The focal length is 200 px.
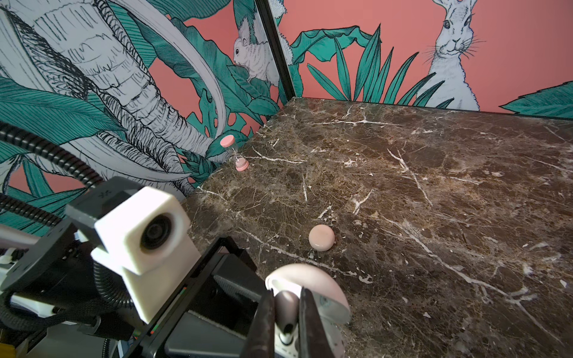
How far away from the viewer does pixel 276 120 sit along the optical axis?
0.760 meters

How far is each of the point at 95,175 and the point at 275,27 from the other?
784 mm

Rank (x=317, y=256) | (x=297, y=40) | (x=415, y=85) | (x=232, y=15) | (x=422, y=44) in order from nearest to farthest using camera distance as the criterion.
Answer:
(x=317, y=256)
(x=422, y=44)
(x=415, y=85)
(x=232, y=15)
(x=297, y=40)

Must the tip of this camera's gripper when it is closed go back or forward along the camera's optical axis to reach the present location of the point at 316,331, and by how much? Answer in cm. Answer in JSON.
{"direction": "back", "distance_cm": 2.9}

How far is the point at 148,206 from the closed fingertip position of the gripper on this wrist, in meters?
0.079

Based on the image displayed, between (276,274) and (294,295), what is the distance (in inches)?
0.98

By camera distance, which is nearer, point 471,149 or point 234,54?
point 471,149

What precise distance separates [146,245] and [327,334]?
0.101 m

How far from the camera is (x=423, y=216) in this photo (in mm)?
358

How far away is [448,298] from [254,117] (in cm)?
73.8

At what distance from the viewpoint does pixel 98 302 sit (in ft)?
0.508

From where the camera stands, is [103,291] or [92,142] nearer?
[103,291]

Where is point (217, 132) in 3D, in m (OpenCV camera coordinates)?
(-0.234, -0.173, 0.702)

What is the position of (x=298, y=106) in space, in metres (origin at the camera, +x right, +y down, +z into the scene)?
(0.055, -0.283, 0.772)

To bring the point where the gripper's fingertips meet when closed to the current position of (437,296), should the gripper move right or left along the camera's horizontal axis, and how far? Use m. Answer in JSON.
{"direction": "right", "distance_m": 0.218}

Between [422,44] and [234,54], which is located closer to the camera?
[422,44]

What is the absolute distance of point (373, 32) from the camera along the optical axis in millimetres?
532

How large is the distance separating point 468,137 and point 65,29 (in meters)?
0.861

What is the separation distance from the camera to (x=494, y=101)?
1.520ft

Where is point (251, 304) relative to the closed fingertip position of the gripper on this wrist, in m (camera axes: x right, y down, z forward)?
(-0.022, 0.029, 0.048)

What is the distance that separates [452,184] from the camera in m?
0.376

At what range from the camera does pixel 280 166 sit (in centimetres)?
58.4

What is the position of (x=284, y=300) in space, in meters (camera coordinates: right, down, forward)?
(0.000, 0.047, 0.087)

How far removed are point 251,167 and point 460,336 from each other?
0.547 metres

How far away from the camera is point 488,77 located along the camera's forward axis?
0.445 meters

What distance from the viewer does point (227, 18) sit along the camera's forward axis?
2.033 feet

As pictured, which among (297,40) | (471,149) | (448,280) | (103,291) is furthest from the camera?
(297,40)
